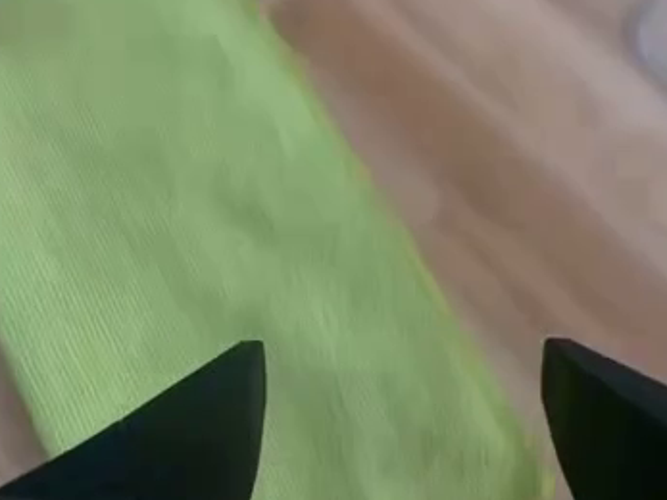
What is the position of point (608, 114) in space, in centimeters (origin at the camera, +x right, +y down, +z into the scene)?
(11.4, -5.6, 25.5)

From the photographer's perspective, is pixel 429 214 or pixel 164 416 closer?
pixel 164 416

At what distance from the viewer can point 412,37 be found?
0.892ft

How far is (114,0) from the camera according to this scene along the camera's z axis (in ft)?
0.949

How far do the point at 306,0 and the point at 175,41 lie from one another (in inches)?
2.41

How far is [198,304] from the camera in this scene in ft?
0.818

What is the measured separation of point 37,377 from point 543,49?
248mm

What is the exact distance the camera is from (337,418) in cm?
23.3

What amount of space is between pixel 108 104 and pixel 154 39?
0.036m

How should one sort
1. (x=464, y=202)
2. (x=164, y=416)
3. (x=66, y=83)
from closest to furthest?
1. (x=164, y=416)
2. (x=464, y=202)
3. (x=66, y=83)

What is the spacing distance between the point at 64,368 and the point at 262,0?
0.179 m

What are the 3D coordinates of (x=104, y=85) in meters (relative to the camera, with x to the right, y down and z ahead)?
(-0.100, -0.072, 0.278)

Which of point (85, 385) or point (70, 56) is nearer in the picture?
point (85, 385)

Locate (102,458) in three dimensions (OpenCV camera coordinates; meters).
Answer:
(-0.024, 0.022, 0.065)

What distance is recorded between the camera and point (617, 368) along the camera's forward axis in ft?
0.296

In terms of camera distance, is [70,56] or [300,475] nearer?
[300,475]

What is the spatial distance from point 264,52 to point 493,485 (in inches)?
7.89

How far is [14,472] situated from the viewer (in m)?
0.238

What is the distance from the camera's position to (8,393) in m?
0.246

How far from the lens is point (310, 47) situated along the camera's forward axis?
27.5 cm

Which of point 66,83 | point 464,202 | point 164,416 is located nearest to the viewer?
point 164,416

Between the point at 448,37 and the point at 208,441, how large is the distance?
9.30 inches

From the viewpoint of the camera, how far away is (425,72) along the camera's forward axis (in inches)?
10.51
